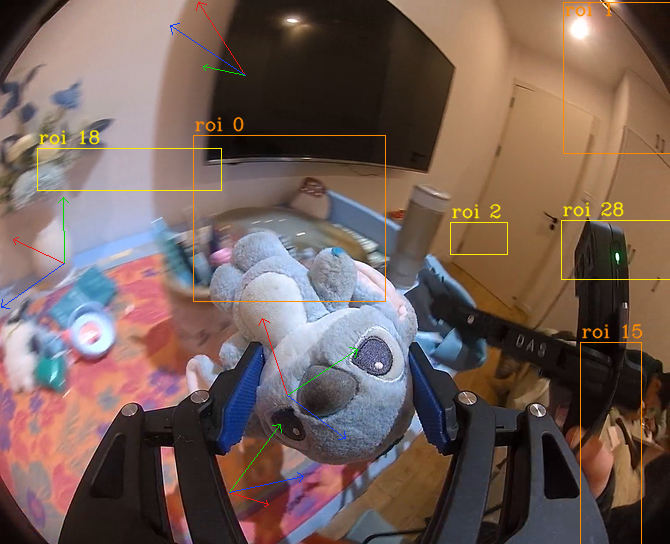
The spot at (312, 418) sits 8 centimetres from the camera.
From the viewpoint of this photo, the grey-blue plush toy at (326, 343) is 9 centimetres away.
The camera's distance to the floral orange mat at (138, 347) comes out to 25 centimetres.
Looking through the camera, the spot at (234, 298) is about 12 centimetres away.
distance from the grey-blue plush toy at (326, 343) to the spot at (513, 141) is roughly 258 centimetres
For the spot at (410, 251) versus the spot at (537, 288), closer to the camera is the spot at (410, 251).
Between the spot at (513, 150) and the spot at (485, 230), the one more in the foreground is the spot at (513, 150).
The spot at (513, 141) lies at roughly 164 centimetres from the camera.
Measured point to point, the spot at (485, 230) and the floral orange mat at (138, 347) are 263 centimetres apart.
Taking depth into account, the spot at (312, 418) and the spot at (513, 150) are 258 centimetres apart.
